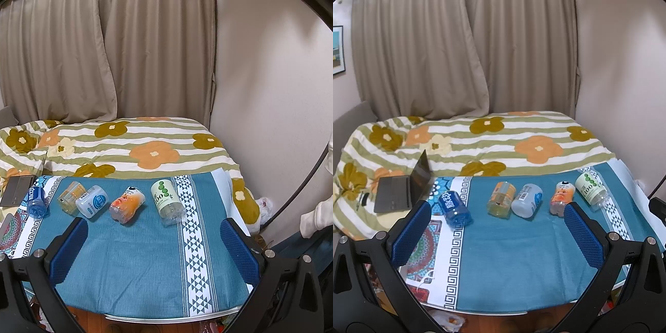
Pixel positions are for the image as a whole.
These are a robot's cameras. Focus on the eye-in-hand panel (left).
Is the breadth of the orange cup at (127, 204) smaller than 1.3in? Reply YES or NO.
=> NO
Let me know the depth of the pale blue cup at (92, 201). A rough figure will do. Reply in plain English.
=> I'd say 14in.
Give an estimate of the distance between the yellow-orange cup at (72, 196) and the teal cloth at (132, 251). A rough figure will do. Reply in plain English.
=> That's roughly 8in.
Estimate the physical length of the orange cup at (127, 204) from the picture. A rough figure will do. Reply in plain English.
=> I'd guess 4in.
